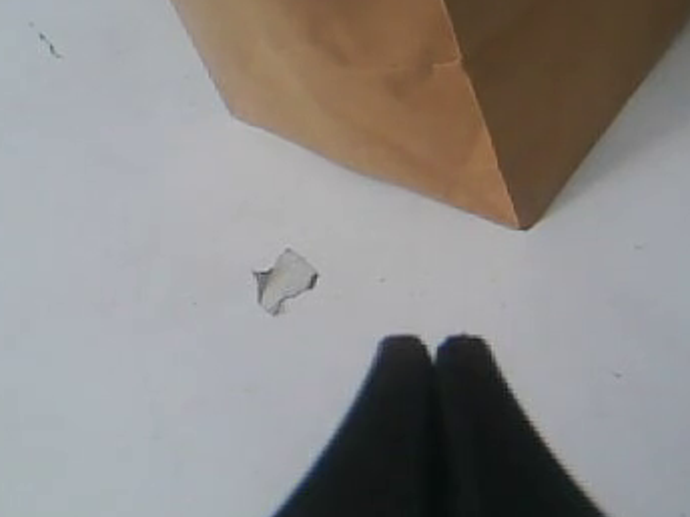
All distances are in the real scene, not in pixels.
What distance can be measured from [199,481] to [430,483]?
0.660 ft

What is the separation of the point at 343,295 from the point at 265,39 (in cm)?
8.4

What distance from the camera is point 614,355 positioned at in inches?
10.54

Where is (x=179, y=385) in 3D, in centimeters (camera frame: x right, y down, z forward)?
(-4.9, 3.7, 30.7)

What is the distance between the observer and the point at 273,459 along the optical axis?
11.04 inches

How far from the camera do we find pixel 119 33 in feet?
1.480

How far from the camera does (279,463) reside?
27.9 cm

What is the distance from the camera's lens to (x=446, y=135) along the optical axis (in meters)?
0.286

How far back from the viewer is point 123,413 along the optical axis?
0.307 m

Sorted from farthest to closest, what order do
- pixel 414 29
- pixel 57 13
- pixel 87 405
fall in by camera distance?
pixel 57 13, pixel 87 405, pixel 414 29

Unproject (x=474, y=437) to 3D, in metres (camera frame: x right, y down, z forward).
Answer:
(0.012, 0.016, 0.092)

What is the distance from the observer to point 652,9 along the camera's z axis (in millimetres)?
318

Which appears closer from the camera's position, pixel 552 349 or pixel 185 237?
pixel 552 349

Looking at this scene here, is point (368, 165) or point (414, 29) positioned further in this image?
point (368, 165)

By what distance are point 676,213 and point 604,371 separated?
0.059 meters

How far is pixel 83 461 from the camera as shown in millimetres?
301

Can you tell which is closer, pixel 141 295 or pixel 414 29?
pixel 414 29

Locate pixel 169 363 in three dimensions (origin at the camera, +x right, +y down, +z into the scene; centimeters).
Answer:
(-5.3, 3.2, 31.4)

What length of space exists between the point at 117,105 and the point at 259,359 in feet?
0.521

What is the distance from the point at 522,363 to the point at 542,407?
0.59 inches

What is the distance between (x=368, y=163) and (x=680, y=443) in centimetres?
13.6

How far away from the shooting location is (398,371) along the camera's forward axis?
10.7 cm

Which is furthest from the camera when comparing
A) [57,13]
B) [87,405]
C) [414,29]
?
[57,13]
